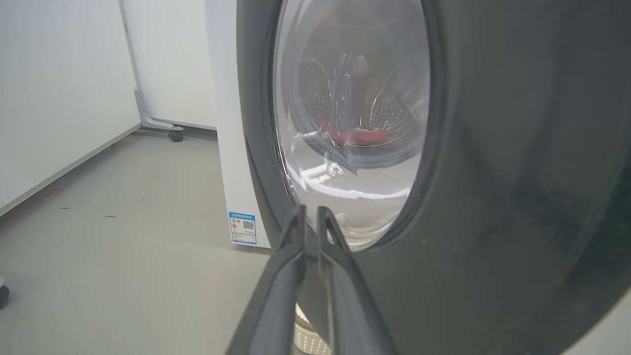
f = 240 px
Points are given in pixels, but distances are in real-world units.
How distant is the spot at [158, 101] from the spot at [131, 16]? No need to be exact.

about 34 centimetres

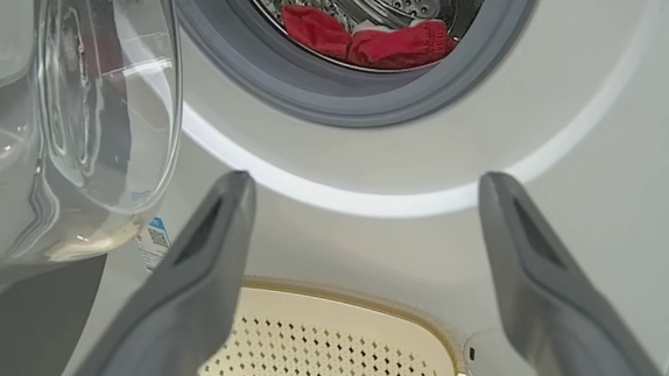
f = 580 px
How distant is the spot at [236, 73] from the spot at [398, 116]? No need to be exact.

about 15 centimetres

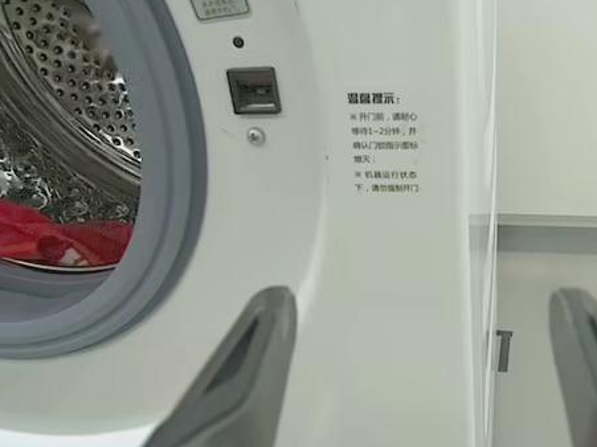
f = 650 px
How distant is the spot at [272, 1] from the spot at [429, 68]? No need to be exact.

about 7 centimetres

